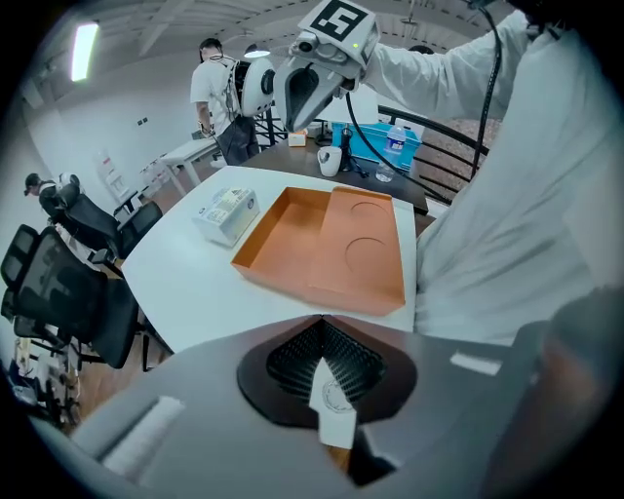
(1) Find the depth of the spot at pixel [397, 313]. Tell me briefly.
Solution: Looks like 230 mm.
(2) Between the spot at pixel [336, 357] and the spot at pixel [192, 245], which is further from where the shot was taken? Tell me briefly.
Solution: The spot at pixel [192, 245], I'd say.
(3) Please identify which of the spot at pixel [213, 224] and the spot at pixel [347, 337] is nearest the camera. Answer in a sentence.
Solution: That would be the spot at pixel [347, 337].
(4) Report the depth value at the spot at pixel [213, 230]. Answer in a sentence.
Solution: It's roughly 275 mm from the lens.
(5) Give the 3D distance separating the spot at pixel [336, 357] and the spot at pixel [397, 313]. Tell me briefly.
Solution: Best guess: 198 mm.
